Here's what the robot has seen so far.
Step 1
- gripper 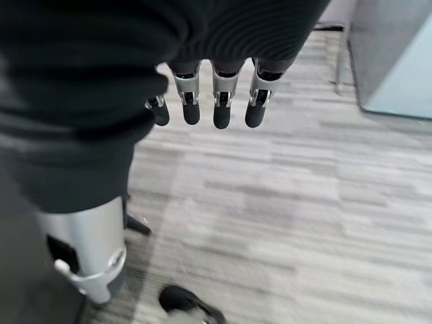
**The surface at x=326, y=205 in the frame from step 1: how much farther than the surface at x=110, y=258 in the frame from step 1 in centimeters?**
55.6 centimetres

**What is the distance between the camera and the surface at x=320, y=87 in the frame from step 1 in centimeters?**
84.7 centimetres

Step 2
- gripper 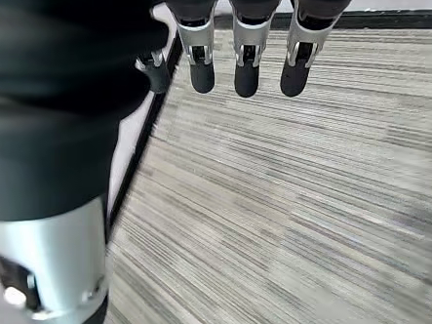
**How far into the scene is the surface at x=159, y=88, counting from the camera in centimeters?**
17.2 centimetres

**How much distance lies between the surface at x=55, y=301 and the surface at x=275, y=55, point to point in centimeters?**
76.8 centimetres

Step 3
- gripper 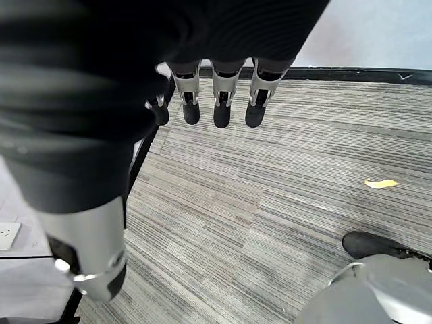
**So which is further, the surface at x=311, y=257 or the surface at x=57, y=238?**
The surface at x=311, y=257

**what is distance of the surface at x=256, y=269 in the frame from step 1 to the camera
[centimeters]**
58.4 centimetres

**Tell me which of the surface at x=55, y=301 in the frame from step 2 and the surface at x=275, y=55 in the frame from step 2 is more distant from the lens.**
The surface at x=275, y=55 in the frame from step 2

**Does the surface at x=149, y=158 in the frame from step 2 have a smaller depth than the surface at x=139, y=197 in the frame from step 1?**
Nope

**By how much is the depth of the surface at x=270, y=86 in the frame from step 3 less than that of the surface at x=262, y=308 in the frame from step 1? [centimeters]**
41.4 centimetres

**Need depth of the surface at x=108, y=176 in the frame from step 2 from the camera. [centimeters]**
7.3 centimetres

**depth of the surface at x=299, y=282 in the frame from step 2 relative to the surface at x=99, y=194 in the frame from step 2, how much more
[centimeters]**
54.2 centimetres

